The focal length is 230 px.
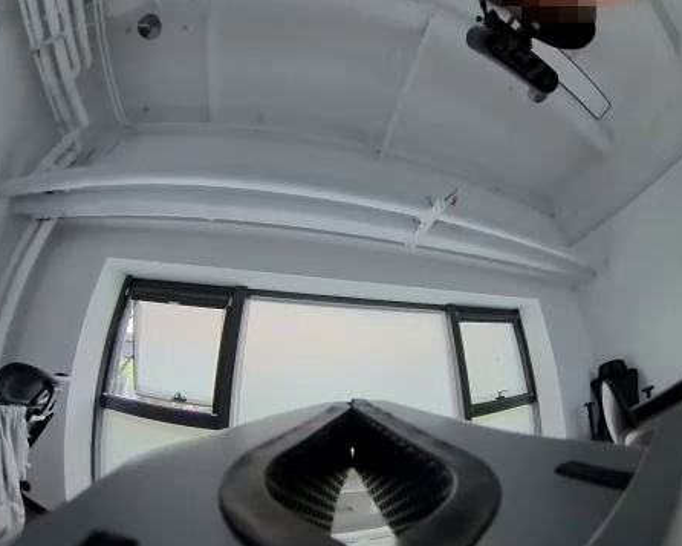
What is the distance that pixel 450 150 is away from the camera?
2092 millimetres

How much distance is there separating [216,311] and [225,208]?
77.9 centimetres

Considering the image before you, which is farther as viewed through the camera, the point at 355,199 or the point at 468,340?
the point at 468,340

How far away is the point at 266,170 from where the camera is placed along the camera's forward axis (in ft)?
3.480

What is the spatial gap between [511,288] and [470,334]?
22.10 inches

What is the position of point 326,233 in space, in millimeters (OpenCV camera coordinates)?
(-93, -255, 1465)

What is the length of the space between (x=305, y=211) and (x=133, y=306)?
146.2cm

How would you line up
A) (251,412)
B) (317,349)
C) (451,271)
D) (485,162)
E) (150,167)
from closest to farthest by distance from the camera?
(150,167) → (251,412) → (317,349) → (451,271) → (485,162)

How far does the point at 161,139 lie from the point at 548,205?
179.94 inches

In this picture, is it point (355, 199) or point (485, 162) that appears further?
point (485, 162)

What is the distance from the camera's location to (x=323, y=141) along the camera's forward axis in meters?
1.966

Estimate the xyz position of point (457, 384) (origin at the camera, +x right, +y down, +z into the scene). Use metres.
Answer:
(0.900, 0.852, 1.534)

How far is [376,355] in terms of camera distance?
1.587 m

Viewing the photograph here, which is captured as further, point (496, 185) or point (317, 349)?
point (496, 185)

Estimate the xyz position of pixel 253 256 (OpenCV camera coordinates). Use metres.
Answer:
(-0.546, -0.109, 1.390)

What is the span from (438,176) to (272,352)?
214.2cm

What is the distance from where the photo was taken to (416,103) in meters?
1.737

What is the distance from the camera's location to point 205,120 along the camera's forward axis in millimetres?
1803

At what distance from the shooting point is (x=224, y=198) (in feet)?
3.749

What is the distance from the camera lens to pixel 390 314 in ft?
5.836

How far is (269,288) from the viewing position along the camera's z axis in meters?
1.579

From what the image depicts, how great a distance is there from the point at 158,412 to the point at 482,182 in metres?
3.506

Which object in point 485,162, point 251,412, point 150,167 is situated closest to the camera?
point 150,167
